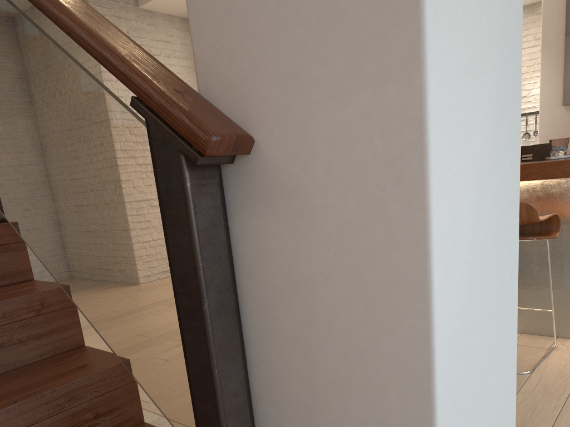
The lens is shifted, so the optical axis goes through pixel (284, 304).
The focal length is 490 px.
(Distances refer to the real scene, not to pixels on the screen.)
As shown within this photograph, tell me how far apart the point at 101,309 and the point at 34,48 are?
62 centimetres

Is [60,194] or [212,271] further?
[60,194]

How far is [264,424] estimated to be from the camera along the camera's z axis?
40.5 inches

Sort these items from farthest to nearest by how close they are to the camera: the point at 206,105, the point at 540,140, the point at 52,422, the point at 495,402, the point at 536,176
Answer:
1. the point at 540,140
2. the point at 536,176
3. the point at 52,422
4. the point at 495,402
5. the point at 206,105

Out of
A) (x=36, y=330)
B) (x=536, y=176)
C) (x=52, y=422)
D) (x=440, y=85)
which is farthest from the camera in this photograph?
(x=536, y=176)

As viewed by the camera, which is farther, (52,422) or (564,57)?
(564,57)

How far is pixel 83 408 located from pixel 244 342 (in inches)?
19.7

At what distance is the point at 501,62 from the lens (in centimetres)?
85

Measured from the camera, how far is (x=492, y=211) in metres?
0.88

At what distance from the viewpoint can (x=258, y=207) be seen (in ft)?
2.89

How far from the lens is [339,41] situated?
0.70 metres

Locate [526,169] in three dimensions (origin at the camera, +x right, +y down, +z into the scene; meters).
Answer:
(1.05, -0.58, 2.10)

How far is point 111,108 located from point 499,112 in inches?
29.4

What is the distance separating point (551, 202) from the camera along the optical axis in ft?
7.97

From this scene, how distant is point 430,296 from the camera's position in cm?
71

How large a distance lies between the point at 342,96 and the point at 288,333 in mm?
420

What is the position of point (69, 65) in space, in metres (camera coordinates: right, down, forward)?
(-0.46, -0.51, 1.04)

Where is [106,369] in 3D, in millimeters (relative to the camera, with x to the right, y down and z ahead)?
(-461, 169, 1249)

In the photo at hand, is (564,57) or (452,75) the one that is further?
(564,57)

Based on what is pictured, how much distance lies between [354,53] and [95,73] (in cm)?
497

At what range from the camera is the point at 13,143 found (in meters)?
1.30

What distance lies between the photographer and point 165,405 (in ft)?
3.78

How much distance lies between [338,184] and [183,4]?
5301 millimetres
